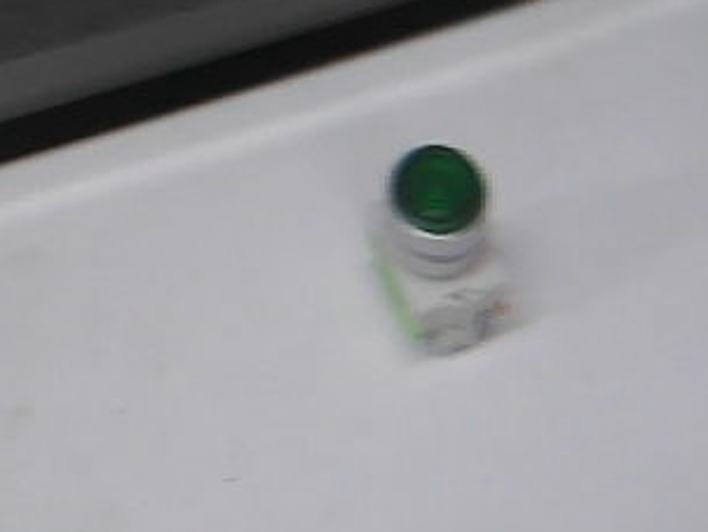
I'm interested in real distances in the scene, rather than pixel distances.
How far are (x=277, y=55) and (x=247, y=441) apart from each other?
141mm

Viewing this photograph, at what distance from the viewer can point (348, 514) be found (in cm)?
33.5

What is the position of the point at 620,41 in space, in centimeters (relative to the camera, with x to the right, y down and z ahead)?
(9.6, -8.1, 41.1)

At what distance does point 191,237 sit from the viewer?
374mm

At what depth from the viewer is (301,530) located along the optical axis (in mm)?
333

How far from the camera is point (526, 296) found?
366 mm

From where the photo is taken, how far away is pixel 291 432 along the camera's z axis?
0.346 metres

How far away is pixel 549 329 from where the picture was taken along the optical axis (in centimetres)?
36.2

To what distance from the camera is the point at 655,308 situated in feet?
1.198

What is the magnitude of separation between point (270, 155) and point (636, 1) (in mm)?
148

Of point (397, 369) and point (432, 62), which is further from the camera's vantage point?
point (432, 62)

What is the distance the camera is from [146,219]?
0.377m

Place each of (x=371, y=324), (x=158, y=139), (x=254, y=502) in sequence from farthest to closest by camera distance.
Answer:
(x=158, y=139)
(x=371, y=324)
(x=254, y=502)

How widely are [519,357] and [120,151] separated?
0.149m

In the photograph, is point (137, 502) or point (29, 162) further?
point (29, 162)

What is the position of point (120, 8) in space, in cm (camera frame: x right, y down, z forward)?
(-6.7, -7.4, 33.1)

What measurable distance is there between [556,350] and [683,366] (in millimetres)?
40

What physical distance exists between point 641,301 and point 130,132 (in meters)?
0.179

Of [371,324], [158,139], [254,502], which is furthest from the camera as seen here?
[158,139]

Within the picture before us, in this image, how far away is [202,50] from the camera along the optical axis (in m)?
0.379

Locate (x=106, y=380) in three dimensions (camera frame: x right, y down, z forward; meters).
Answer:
(-0.075, 0.035, 0.353)

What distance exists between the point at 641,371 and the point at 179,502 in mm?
146

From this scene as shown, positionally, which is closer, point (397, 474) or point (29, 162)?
point (397, 474)
